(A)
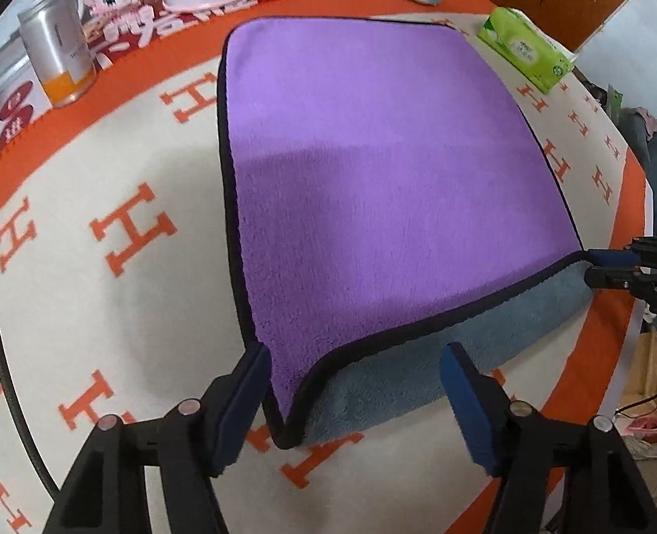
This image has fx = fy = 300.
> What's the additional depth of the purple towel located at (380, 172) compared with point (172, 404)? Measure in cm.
5.5
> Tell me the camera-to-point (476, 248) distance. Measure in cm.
18.2
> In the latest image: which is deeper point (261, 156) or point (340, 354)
point (261, 156)
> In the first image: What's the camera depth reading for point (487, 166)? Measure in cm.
20.9
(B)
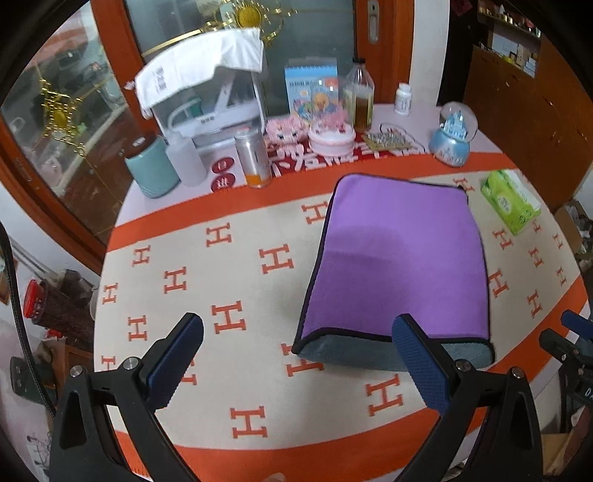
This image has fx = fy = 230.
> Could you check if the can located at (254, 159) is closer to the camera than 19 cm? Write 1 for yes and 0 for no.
0
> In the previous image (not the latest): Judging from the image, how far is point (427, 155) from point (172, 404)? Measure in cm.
22.1
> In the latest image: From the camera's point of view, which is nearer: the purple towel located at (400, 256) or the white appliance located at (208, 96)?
purple towel
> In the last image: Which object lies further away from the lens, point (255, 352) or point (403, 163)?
point (403, 163)
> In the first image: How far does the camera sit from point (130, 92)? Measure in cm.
17.5
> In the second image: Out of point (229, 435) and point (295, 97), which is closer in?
point (229, 435)
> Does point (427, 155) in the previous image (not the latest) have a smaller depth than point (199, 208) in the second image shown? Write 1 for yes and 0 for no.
1
